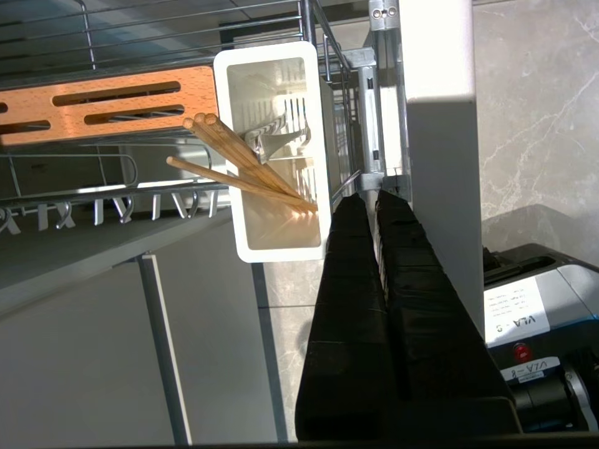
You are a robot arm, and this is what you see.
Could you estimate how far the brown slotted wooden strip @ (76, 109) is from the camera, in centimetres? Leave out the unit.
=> 36.1
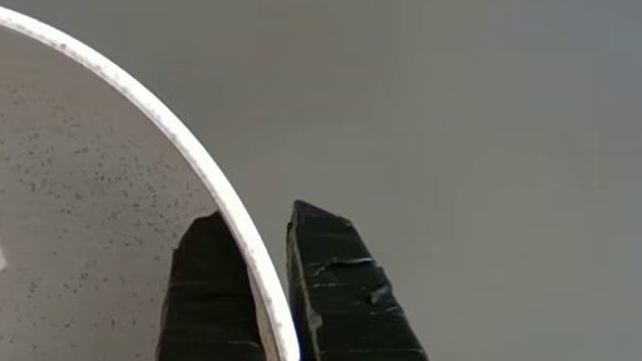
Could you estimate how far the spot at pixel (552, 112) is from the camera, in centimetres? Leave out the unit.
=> 21.4
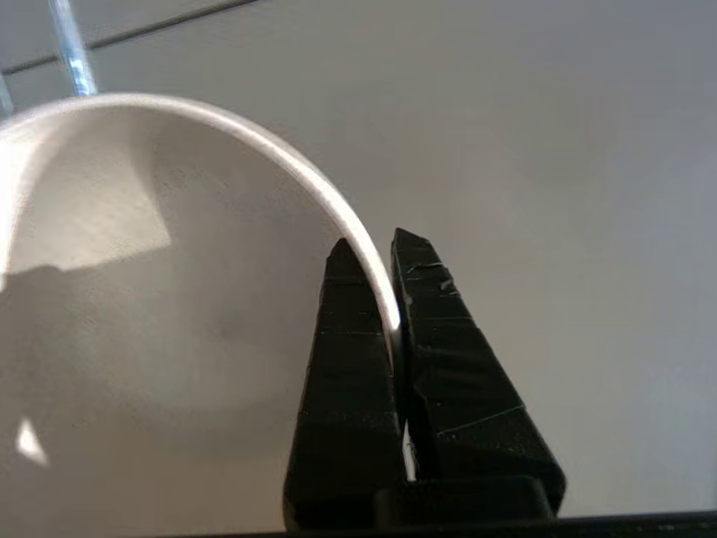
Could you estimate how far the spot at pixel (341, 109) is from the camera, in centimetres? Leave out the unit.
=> 21.5
